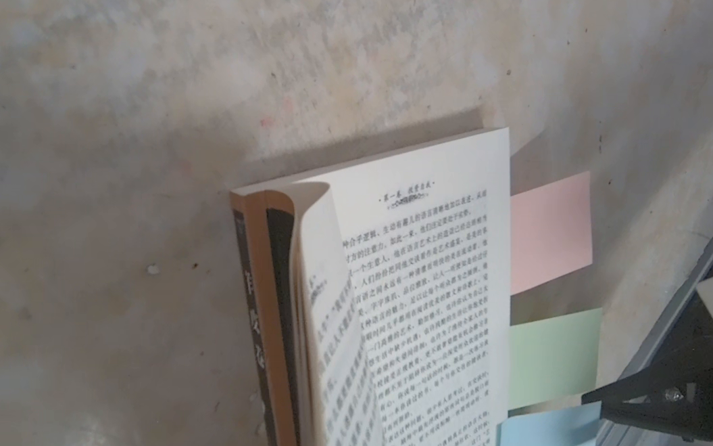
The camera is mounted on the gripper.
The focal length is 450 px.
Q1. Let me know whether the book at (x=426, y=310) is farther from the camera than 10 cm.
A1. yes

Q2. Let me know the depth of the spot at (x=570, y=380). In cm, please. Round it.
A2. 29 cm

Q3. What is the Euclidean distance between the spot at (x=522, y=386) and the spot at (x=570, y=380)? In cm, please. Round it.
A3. 4 cm

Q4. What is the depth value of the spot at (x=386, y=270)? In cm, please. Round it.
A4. 19 cm

